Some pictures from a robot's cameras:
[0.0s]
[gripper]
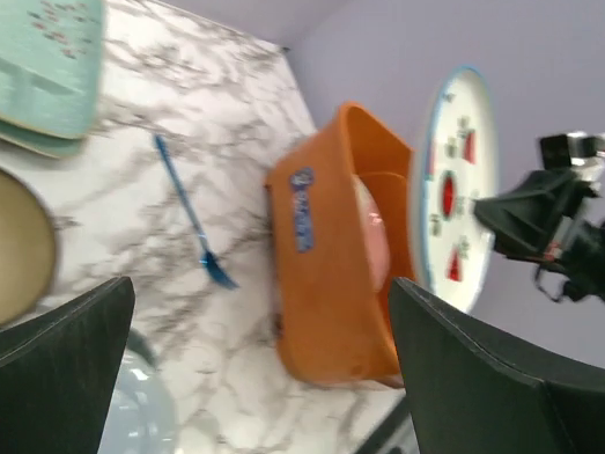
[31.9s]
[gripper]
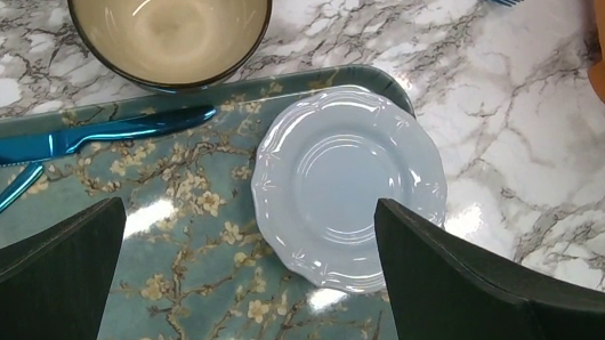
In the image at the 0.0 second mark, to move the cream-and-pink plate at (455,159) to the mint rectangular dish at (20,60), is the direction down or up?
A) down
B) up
B

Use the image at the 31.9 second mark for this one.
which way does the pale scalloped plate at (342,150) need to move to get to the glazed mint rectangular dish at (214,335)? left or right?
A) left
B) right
A

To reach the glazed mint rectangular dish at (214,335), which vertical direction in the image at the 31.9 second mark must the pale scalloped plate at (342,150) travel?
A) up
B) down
B

